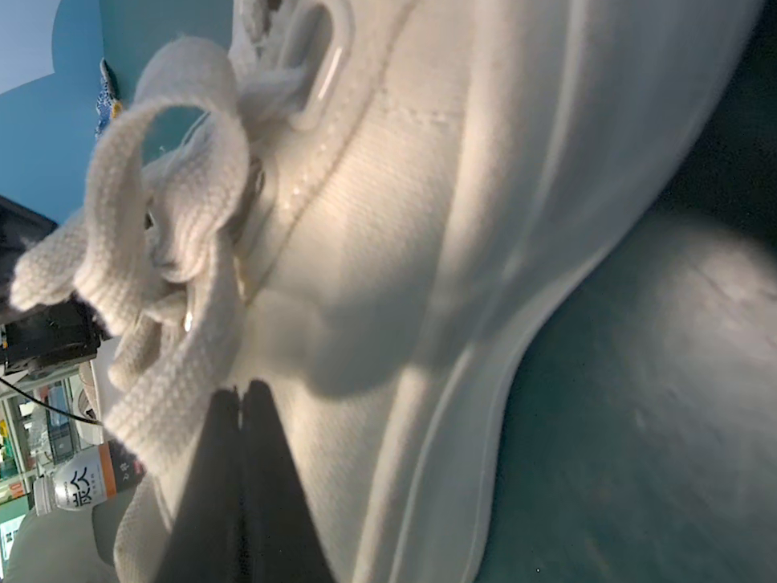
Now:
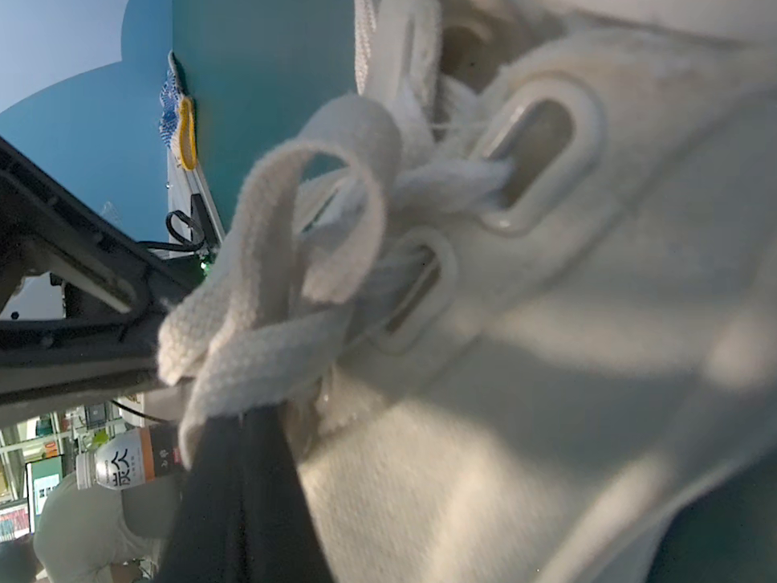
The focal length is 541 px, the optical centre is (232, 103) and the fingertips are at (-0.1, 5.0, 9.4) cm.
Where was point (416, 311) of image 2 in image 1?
[251, 217]
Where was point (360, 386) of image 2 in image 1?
[217, 298]
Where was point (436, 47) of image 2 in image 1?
out of view
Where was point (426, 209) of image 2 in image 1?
[249, 121]
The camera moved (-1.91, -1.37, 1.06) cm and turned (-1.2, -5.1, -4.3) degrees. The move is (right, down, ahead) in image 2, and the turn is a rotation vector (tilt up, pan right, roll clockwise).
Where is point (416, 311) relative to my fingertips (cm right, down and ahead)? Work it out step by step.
In image 1: (251, 217)
Lens distortion: small
With the camera's turn undone = (251, 217) rotated by (1.2, 5.1, 4.3) degrees = (291, 209)
Shift in x = 291 - 416 = -125 px
Pixels from centre = 291 - 232 = 59 px
Depth = (focal length * move right - pixels from centre * move ahead) / shift = (541 * (-1.91) - 59 * 1.06) / (-125) = (-1033.31 - 62.54) / (-125) = -1095.85 / (-125) = 8.8 cm
Right of the camera: about 3.0 cm
Down from the camera: about 3.1 cm
Offset = (right, down, depth) - fingertips = (3.0, 3.1, 8.8) - (-0.1, 5.0, 9.4) = (3.1, -1.9, -0.6) cm
If I closed now, would that point be between the fingertips? no
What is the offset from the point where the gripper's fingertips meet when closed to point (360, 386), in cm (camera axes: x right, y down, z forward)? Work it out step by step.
In image 1: (217, 298)
Lens distortion: small
With the camera's turn undone = (217, 298) rotated by (1.2, 5.1, 4.3) degrees = (251, 285)
Shift in x = 251 - 360 = -109 px
Pixels from centre = 251 - 232 = 19 px
Depth = (focal length * move right - pixels from centre * move ahead) / shift = (541 * (-1.91) - 19 * 1.06) / (-109) = (-1033.31 - 20.14) / (-109) = -1053.45 / (-109) = 9.7 cm
Right of the camera: about 2.3 cm
Down from the camera: about 4.7 cm
Offset = (right, down, depth) - fingertips = (2.3, 4.7, 9.7) - (-0.1, 5.0, 9.4) = (2.4, -0.3, 0.3) cm
If I closed now, would that point be between the fingertips? maybe
